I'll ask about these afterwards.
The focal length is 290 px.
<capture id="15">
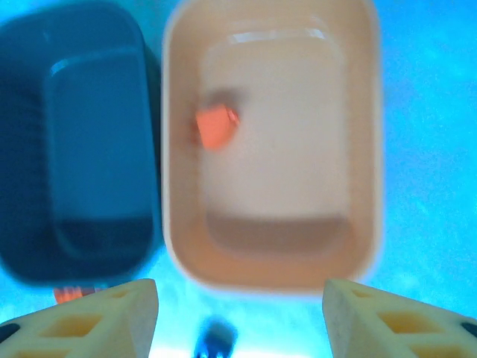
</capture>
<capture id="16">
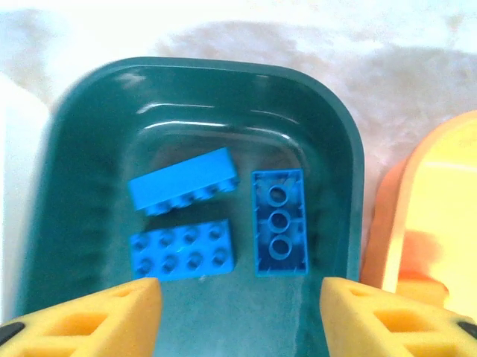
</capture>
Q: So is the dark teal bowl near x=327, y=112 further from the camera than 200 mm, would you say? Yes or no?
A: no
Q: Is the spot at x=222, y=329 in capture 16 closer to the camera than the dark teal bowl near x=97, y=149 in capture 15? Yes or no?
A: yes
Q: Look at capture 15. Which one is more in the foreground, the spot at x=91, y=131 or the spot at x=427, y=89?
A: the spot at x=427, y=89
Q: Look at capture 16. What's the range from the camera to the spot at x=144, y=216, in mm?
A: about 207 mm
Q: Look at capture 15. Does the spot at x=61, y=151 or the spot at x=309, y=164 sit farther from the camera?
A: the spot at x=61, y=151
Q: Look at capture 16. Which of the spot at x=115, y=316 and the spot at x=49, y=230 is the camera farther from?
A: the spot at x=49, y=230
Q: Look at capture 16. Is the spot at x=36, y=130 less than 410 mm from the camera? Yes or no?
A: yes
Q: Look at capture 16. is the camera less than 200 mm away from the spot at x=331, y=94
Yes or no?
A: yes
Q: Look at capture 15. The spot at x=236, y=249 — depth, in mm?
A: about 283 mm
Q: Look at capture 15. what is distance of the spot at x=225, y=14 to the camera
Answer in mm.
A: about 251 mm
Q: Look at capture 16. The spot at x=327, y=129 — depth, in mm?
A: about 160 mm
